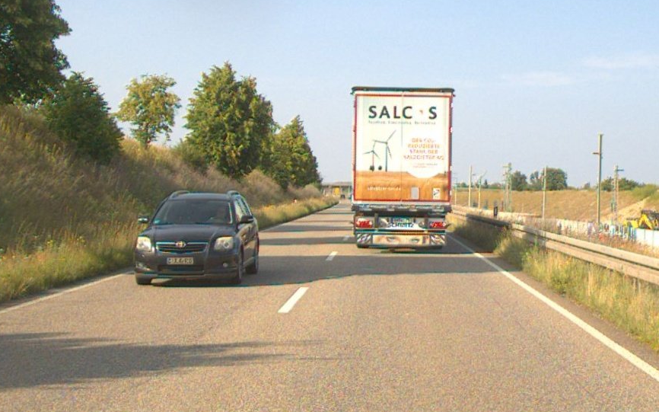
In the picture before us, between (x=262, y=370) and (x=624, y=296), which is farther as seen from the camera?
(x=624, y=296)

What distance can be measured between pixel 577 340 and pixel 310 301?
5466 millimetres

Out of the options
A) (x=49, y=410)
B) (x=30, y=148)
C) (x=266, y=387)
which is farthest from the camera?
(x=30, y=148)

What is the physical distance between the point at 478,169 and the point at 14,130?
19.5 metres

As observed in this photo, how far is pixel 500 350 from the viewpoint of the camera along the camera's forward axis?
12.2 m

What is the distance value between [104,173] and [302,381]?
1496 inches

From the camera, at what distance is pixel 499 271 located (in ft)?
80.2

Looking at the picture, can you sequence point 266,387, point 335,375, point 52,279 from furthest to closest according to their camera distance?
point 52,279 → point 335,375 → point 266,387

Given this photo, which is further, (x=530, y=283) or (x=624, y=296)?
(x=530, y=283)

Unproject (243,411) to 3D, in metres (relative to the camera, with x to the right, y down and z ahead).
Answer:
(-0.60, 1.38, 8.74)

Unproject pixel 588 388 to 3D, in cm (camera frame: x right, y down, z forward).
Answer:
(208, 139, 974)

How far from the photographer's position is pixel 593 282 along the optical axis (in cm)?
1760

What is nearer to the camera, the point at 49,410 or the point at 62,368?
the point at 49,410

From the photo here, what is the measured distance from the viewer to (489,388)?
9731mm

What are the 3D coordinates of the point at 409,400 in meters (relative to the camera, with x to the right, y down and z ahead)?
(0.61, 1.40, 9.29)

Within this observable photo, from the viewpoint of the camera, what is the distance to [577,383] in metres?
10.1

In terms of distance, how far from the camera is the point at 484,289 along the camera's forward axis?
19.7 meters

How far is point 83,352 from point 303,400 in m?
3.67

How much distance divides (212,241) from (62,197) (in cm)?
1704

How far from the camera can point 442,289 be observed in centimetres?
1970

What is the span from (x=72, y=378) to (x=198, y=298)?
25.6 ft

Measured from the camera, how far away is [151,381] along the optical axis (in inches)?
406

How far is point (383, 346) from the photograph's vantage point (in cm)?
1255
